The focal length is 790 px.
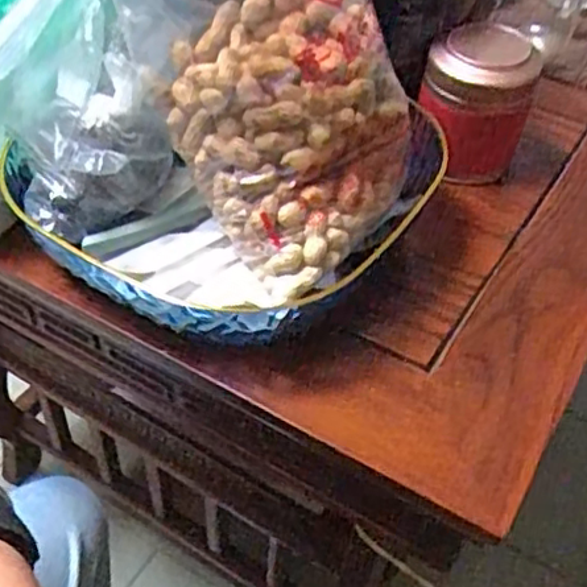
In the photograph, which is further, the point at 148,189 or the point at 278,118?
the point at 148,189

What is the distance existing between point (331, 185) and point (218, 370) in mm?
115

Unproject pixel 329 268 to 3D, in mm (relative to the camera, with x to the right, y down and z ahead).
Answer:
(18, -13, 417)

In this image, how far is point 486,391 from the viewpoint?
436 millimetres

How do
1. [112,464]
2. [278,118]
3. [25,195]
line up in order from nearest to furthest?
[278,118] < [25,195] < [112,464]

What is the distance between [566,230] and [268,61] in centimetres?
25.5

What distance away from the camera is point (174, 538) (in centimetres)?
111.8

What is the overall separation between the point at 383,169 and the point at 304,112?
2.33 inches

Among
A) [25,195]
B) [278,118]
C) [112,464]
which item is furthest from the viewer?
[112,464]

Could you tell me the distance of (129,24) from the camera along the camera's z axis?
397 millimetres

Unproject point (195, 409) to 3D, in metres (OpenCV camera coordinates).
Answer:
(-0.104, 0.123, 0.822)

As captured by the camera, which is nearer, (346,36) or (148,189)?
(346,36)

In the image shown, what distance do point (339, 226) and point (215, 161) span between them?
7.2cm

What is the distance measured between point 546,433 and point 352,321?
0.407 ft

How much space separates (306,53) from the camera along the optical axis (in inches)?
15.72

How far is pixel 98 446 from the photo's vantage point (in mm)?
1064

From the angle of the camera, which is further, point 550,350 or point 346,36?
point 550,350

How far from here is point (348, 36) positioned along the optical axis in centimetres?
41.2

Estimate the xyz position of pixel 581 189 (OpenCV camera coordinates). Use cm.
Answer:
(20.0, -7.2, 57.2)

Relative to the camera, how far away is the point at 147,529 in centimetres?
112.1

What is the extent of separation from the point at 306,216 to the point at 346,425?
4.35 inches

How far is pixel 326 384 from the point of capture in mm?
433

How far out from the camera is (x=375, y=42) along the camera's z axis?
42.4 cm
